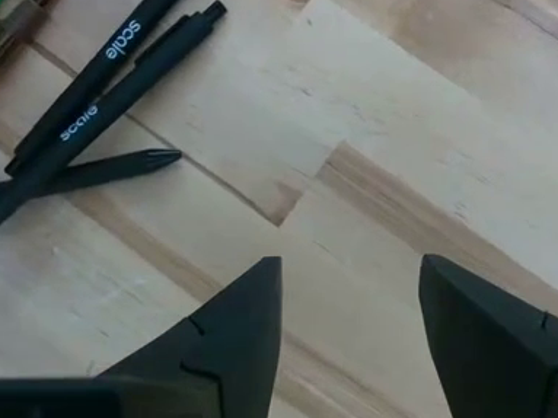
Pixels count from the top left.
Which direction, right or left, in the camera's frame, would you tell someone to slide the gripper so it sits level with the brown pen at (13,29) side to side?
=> Left.
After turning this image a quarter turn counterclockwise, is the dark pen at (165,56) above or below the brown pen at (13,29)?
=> Above.
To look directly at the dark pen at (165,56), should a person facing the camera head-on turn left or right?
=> Right.
